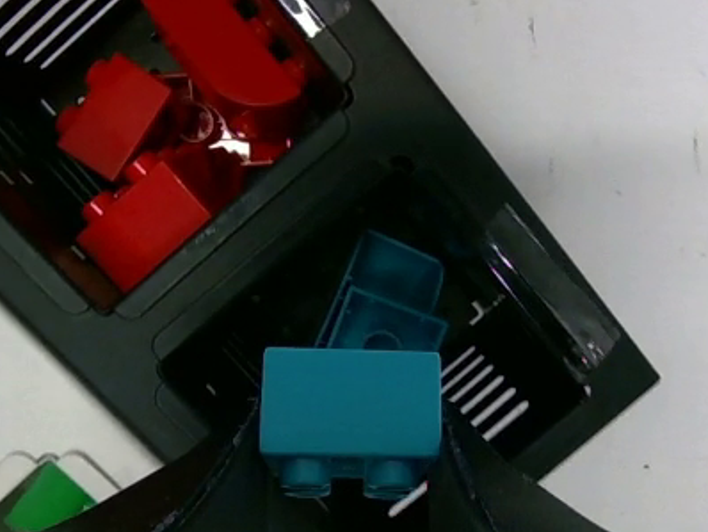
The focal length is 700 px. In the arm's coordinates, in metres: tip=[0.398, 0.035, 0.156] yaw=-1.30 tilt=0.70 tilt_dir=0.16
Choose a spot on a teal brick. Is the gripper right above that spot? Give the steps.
Teal brick: pixel (349, 419)
Spot straight below the gripper: (352, 410)
Error right in the image ~ -0.001 m
Error up in the image ~ 0.005 m
Image right, in the arm's axes = (cos(yaw), sin(yaw)) = (cos(-1.30), sin(-1.30)) = (0.267, -0.964)
Image up, in the arm's axes = (-sin(yaw), cos(yaw)) = (0.964, 0.267)
Move = error right * image right + error up * image up = -0.001 * (0.267, -0.964) + 0.005 * (0.964, 0.267) = (0.005, 0.002) m
New position = tip + move = (0.398, 0.035) + (0.005, 0.002) = (0.403, 0.037) m
Distance to move = sqrt(0.005**2 + 0.002**2) = 0.005 m
Lined up (within 0.02 m)? 0.005 < 0.02, so yes
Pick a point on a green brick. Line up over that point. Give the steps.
Green brick: pixel (45, 499)
Spot straight below the gripper: (352, 410)
Error right in the image ~ -0.074 m
Error up in the image ~ -0.028 m
Image right, in the arm's axes = (cos(yaw), sin(yaw)) = (cos(-1.30), sin(-1.30)) = (0.267, -0.964)
Image up, in the arm's axes = (-sin(yaw), cos(yaw)) = (0.964, 0.267)
Move = error right * image right + error up * image up = -0.074 * (0.267, -0.964) + (-0.028) * (0.964, 0.267) = (-0.047, 0.064) m
New position = tip + move = (0.398, 0.035) + (-0.047, 0.064) = (0.351, 0.099) m
Distance to move = sqrt((-0.047)**2 + 0.064**2) = 0.079 m
Lined up before moving (within 0.02 m)? 0.079 >= 0.02, so no
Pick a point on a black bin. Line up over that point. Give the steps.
Black bin: pixel (561, 363)
Spot straight below the gripper: (352, 410)
Error right in the image ~ 0.054 m
Error up in the image ~ 0.004 m
Image right, in the arm's axes = (cos(yaw), sin(yaw)) = (cos(-1.30), sin(-1.30)) = (0.267, -0.964)
Image up, in the arm's axes = (-sin(yaw), cos(yaw)) = (0.964, 0.267)
Move = error right * image right + error up * image up = 0.054 * (0.267, -0.964) + 0.004 * (0.964, 0.267) = (0.018, -0.051) m
New position = tip + move = (0.398, 0.035) + (0.018, -0.051) = (0.416, -0.016) m
Distance to move = sqrt(0.018**2 + (-0.051)**2) = 0.054 m
Lined up before moving (within 0.02 m)? 0.054 >= 0.02, so no
